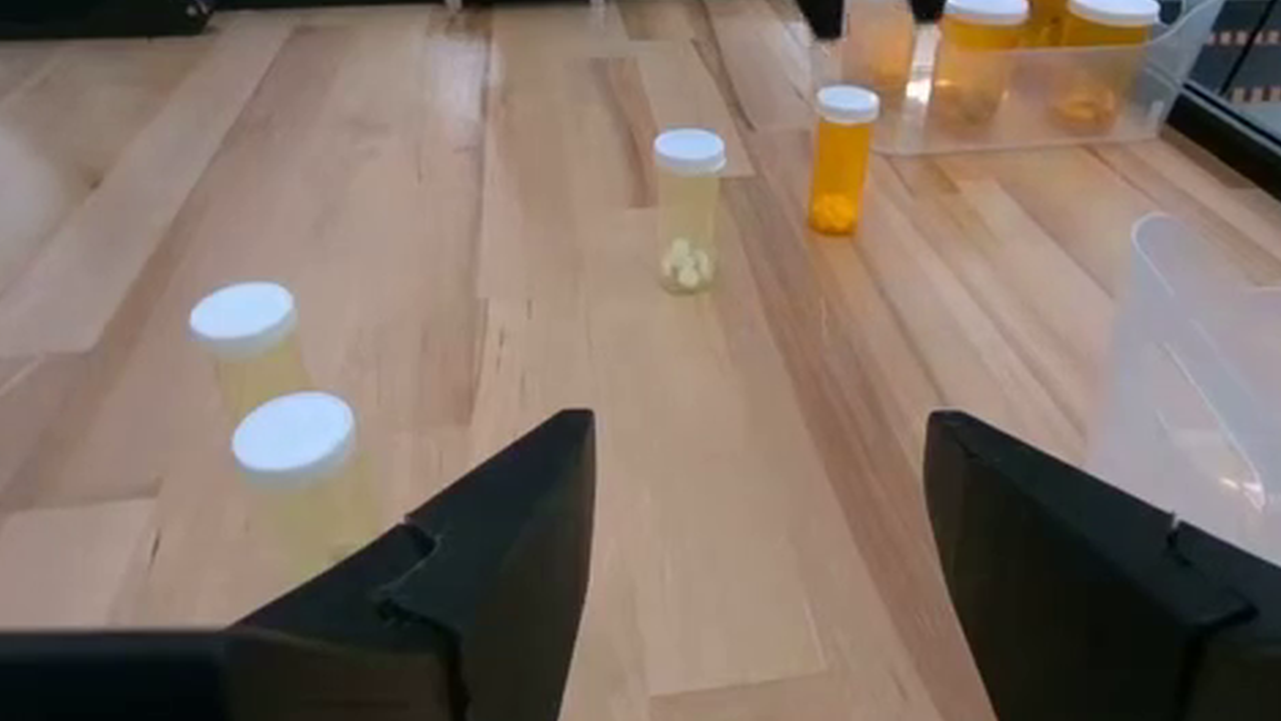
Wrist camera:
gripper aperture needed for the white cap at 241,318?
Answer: 2.6 centimetres
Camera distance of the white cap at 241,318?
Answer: 24.4 centimetres
